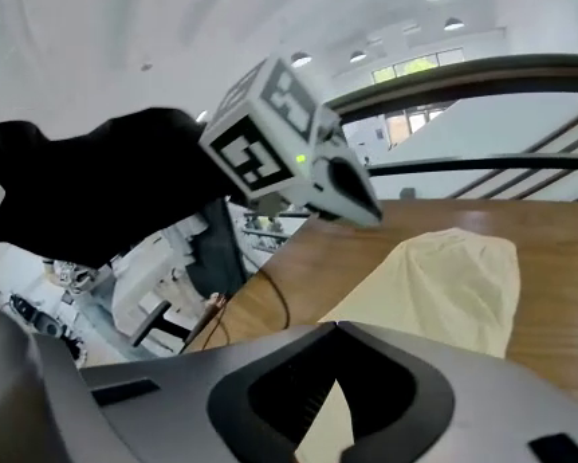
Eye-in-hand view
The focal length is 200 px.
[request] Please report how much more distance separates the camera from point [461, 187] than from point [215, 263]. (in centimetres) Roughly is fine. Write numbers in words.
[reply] eighty-eight centimetres
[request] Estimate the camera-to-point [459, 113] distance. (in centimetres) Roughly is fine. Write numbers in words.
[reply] one hundred twenty-one centimetres
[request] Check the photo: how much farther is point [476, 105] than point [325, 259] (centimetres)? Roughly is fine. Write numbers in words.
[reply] sixty-two centimetres
